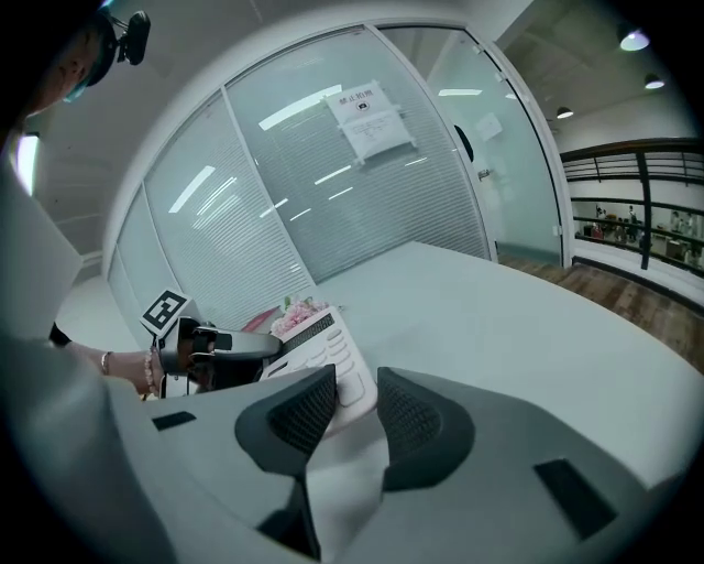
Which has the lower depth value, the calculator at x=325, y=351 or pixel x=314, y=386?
pixel x=314, y=386

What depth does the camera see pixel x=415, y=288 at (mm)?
380 mm

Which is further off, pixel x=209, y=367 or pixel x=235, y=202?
pixel x=235, y=202

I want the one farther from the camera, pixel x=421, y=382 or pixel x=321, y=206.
pixel x=321, y=206

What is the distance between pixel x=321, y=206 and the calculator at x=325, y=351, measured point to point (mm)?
896 mm

